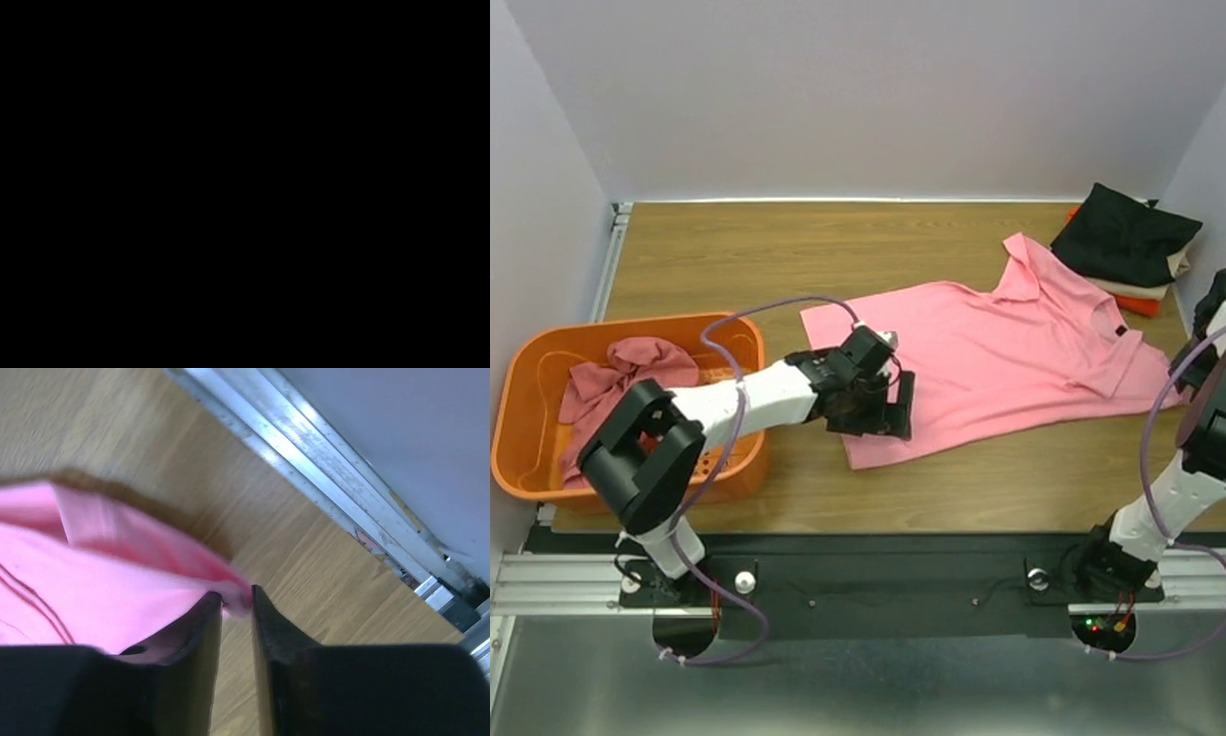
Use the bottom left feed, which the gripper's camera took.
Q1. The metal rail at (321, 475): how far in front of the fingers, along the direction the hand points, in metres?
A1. 0.071

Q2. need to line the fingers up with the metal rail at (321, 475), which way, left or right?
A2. right

